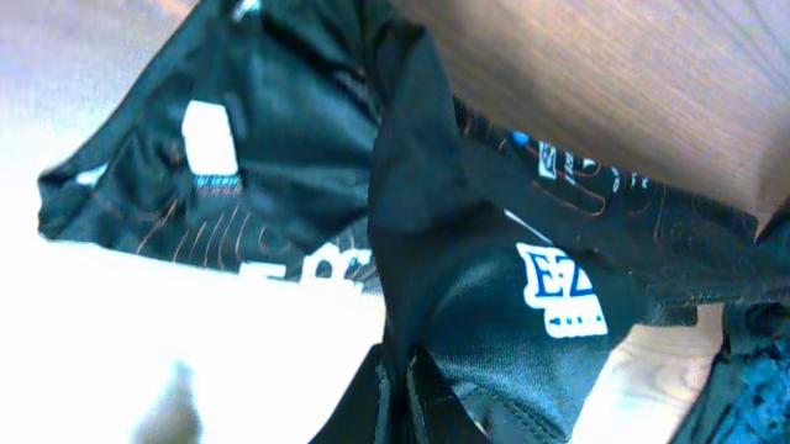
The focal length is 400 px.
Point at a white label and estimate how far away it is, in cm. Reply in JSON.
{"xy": [210, 148], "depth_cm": 25.2}
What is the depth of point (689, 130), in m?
0.425
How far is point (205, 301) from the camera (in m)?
0.298
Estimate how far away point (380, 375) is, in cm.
7.6
